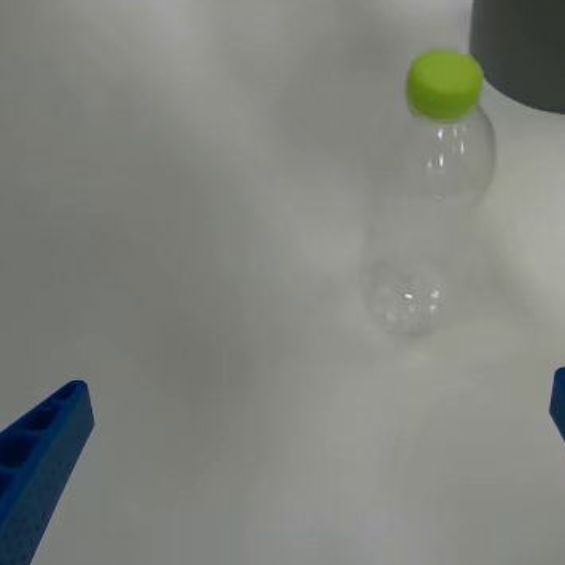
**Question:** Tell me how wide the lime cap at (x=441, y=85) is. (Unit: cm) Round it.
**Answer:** I'd put it at 3 cm.

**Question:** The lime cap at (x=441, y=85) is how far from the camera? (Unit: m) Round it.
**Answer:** I'd estimate 0.26 m.

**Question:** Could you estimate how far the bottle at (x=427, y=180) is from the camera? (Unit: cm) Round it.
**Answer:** Depth: 28 cm.

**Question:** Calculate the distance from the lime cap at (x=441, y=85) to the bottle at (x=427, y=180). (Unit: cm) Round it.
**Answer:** roughly 4 cm

